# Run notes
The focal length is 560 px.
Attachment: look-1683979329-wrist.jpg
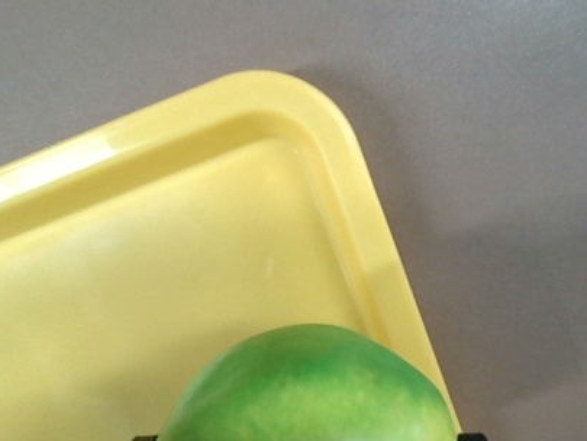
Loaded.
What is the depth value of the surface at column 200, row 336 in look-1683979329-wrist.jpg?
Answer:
0.237 meters
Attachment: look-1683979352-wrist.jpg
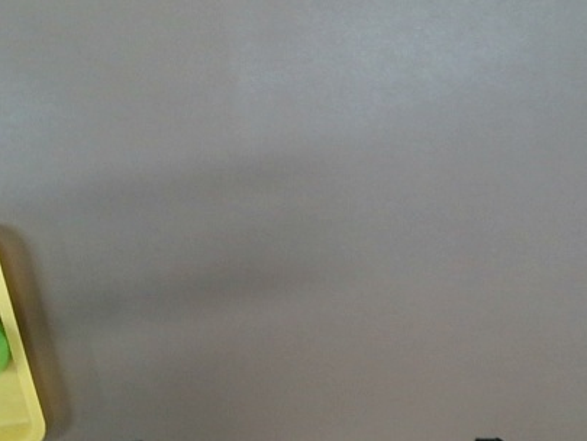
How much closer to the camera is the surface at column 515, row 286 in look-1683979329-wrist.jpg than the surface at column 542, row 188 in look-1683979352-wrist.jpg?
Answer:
0.369 meters
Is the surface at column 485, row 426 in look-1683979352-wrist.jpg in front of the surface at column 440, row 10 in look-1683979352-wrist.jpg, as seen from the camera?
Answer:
no
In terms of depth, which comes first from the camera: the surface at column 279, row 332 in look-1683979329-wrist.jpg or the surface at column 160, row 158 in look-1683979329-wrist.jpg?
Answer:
the surface at column 279, row 332 in look-1683979329-wrist.jpg
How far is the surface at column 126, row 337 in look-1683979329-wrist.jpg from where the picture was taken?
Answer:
0.241 meters
